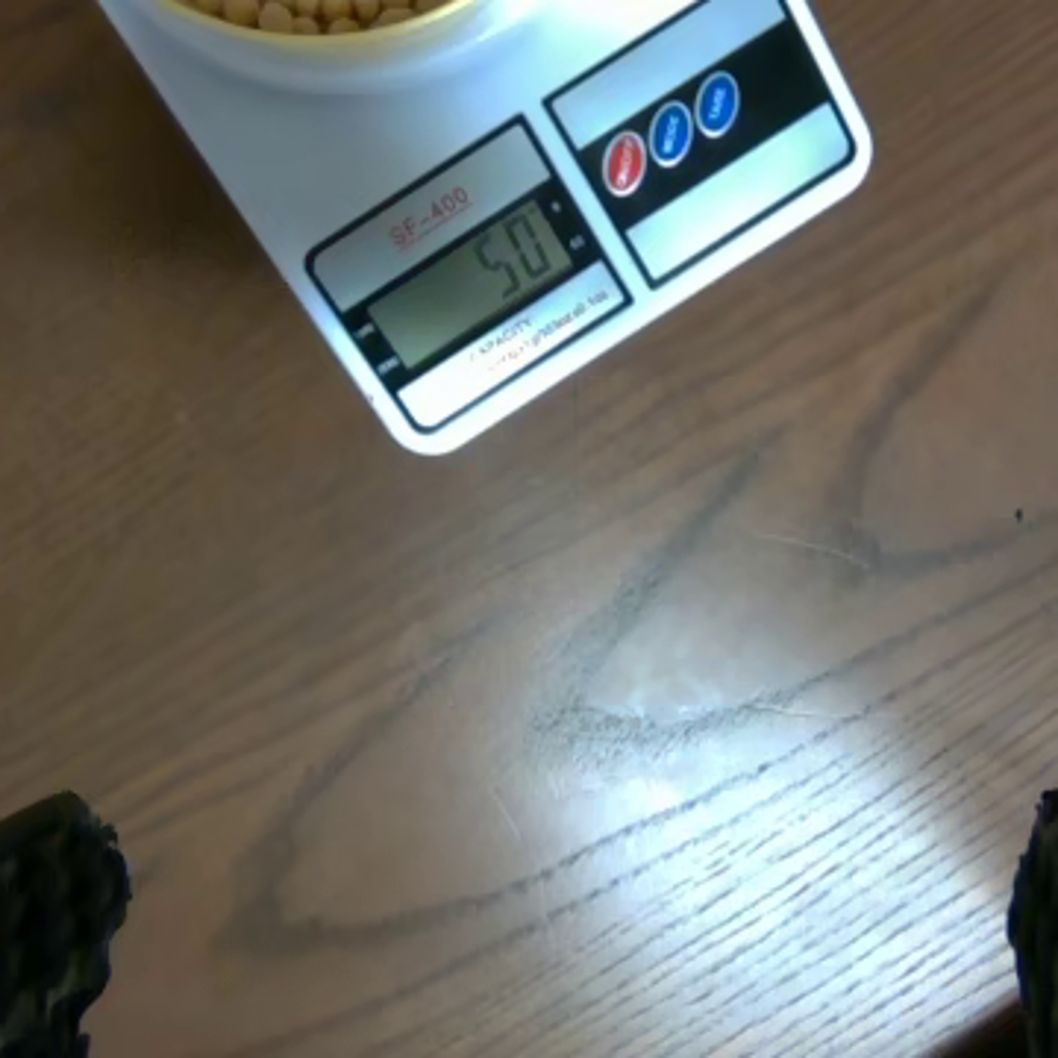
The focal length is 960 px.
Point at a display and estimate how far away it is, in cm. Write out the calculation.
Position in the image: (495, 268)
Endpoints: (389, 339), (554, 232)
Apparent size = √((554 - 389)² + (339 - 232)²) = 197 px
Real size ≈ 5.1 cm
Depth = focal length · real size / apparent size = 960 · 5.1 / 197 = 24.9 cm
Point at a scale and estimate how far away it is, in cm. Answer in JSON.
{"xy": [501, 207], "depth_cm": 24.4}
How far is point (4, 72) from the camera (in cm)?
25.0
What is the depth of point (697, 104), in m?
0.24
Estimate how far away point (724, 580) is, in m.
0.28
